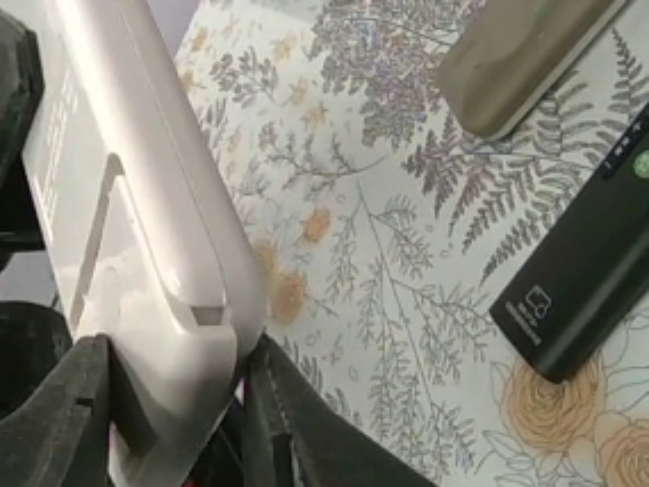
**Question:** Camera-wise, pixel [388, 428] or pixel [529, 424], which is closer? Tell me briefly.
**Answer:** Pixel [529, 424], I think.

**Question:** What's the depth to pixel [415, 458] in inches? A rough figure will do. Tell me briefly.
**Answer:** 14 inches or so.

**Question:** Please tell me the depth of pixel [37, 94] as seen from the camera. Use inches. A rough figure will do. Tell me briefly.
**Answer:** About 7 inches from the camera.

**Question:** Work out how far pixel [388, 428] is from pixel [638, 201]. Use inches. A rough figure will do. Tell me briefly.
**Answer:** Around 5 inches.

